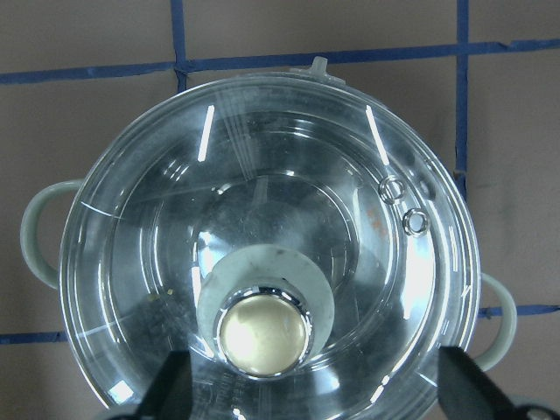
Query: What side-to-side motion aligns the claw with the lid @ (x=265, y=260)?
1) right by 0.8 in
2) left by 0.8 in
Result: 2
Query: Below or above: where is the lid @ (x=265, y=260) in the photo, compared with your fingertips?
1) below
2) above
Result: 2
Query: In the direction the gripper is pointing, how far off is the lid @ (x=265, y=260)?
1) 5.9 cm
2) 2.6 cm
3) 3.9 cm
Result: 3
